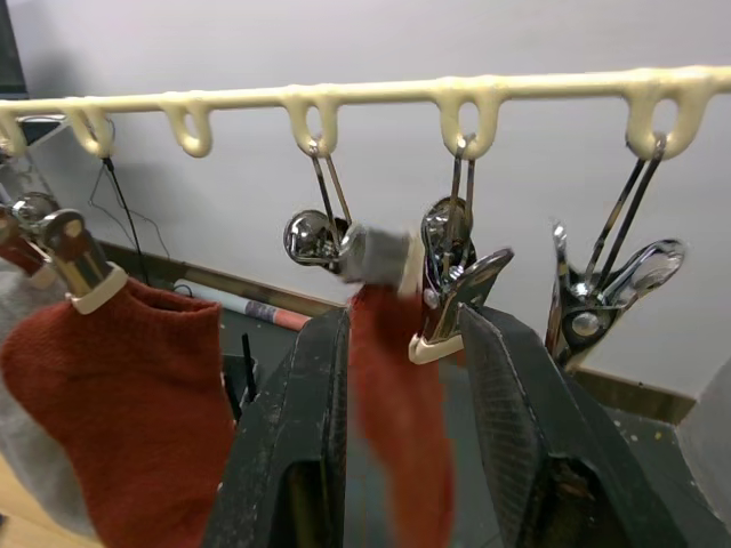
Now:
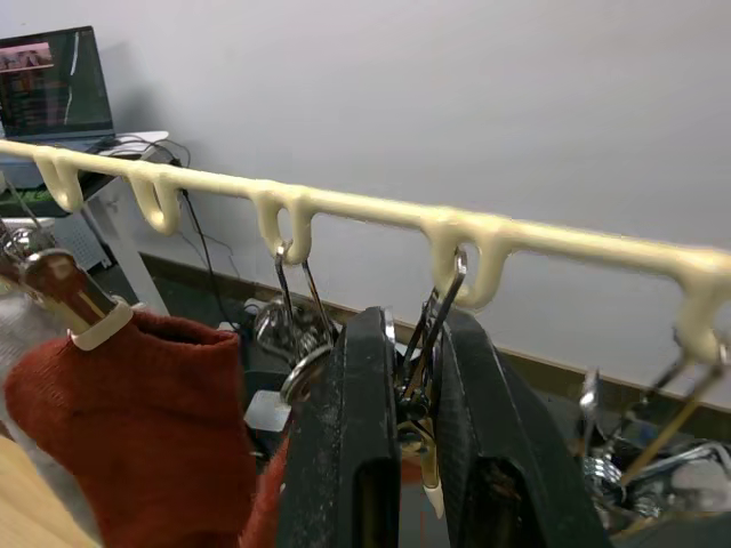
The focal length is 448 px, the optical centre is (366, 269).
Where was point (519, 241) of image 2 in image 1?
moved
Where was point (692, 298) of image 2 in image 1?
moved
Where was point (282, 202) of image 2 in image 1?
moved
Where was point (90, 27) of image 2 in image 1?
out of view
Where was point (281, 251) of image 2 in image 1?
moved
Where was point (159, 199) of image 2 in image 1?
moved
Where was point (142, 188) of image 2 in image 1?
moved
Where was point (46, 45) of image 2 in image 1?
out of view
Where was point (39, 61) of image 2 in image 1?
out of view
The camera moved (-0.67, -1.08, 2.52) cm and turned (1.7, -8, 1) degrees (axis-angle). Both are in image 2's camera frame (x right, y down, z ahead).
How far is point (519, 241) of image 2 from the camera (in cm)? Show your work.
In image 1: it moved, so can't triangulate
Estimated depth ≈ 7.9 cm
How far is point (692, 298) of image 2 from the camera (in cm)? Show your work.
In image 1: it moved, so can't triangulate
Estimated depth ≈ 7.0 cm
